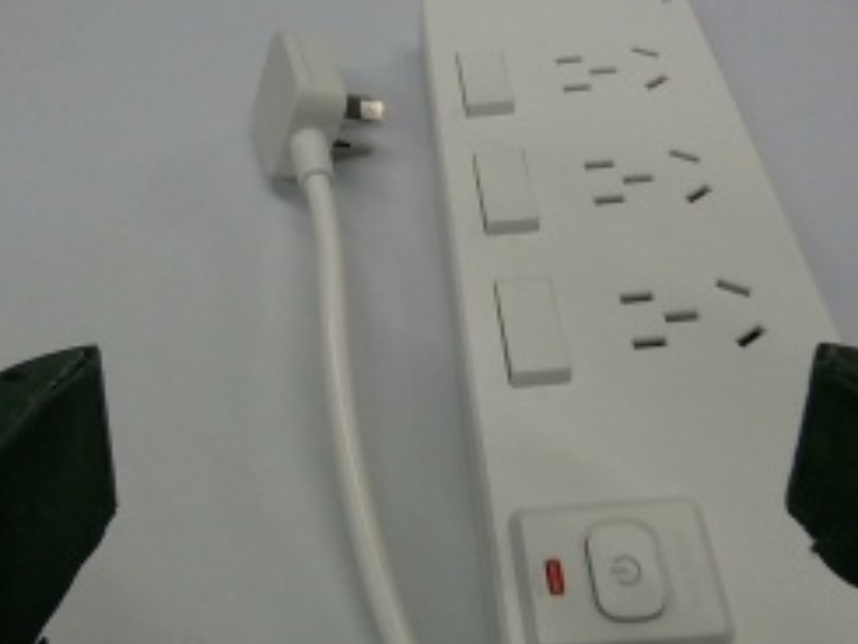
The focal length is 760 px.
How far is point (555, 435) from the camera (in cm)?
16.7
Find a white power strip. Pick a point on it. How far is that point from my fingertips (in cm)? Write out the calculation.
Where the fingertips would meet: at (440, 369), depth ~ 11.2 cm
White power strip: at (646, 320), depth ~ 18.0 cm
Forward = object depth - fingertip depth = 18.0 - 11.2 = 6.8 cm
Right of the fingertips ~ 5.4 cm
Down from the fingertips ~ -0.8 cm
Total distance = sqrt(forward**2 + right**2 + down**2) = sqrt(6.8**2 + 5.4**2 + (-0.8)**2) = 8.7 cm
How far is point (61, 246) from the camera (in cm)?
24.0
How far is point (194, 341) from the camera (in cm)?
21.7
